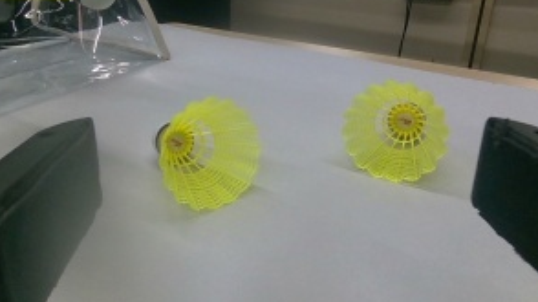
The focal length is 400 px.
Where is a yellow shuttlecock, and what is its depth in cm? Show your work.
Pixel: (394, 130)
Edge pixels: (345, 124), (445, 137)
Size in the image = √((445 − 345)² + (137 − 124)²) = 101 px
Real size ≈ 6.1 cm
Distance = focal length × real size ÷ size in the image = 400 × 6.1 ÷ 101 = 24.2 cm
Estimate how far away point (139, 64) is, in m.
0.495
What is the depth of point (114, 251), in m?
0.202
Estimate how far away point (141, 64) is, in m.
0.495
